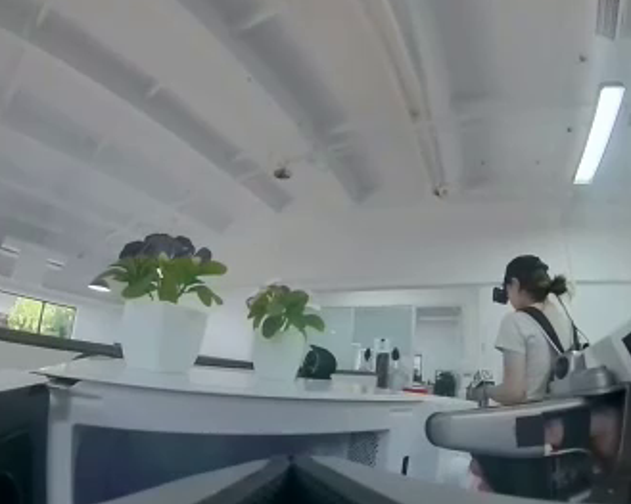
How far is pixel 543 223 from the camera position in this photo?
124.62 inches

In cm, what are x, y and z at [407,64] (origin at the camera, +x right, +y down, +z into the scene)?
(76.1, -155.0, 221.3)

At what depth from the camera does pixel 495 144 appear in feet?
9.756

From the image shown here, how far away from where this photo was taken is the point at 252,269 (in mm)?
4802

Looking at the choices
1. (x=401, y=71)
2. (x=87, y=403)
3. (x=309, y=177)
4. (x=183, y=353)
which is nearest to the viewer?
(x=87, y=403)

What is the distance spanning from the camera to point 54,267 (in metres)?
4.207

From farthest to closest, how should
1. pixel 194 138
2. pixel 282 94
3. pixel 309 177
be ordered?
pixel 309 177
pixel 194 138
pixel 282 94

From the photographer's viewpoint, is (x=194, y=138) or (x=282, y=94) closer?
(x=282, y=94)

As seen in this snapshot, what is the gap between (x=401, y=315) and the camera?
13.147 ft

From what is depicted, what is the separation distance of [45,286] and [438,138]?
658.1 cm

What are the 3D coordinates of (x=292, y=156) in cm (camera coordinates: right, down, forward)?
(-28.1, -124.4, 372.3)

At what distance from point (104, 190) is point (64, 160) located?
2.519ft

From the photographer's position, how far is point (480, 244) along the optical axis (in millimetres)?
3436

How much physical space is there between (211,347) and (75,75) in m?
4.335

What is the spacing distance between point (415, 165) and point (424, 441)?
374.7 centimetres

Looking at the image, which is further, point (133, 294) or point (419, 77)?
point (419, 77)

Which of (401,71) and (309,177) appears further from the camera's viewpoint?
(309,177)

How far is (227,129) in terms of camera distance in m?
3.360

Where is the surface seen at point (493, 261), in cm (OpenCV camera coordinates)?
(216.7, 5.6, 329.8)

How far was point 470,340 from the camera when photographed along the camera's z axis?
320.7cm

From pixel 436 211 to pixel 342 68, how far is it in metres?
2.177

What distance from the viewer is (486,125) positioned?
109.53 inches

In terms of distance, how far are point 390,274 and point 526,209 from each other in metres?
1.939
